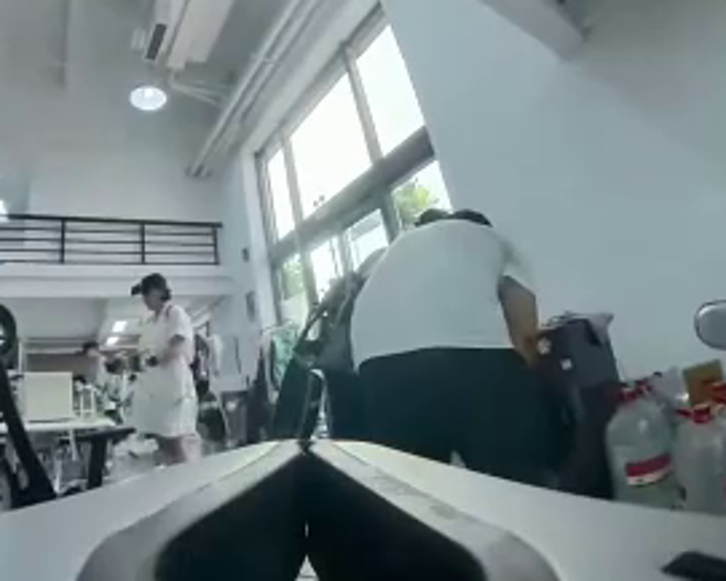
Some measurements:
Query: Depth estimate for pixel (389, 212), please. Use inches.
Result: 161.6in
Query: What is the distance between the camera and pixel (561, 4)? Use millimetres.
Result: 2156mm
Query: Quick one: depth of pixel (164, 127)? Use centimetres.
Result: 631.2cm
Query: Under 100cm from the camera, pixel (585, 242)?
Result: no
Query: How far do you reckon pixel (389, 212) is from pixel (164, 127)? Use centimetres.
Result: 487.9cm
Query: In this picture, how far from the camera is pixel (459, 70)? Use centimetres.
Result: 293.6cm
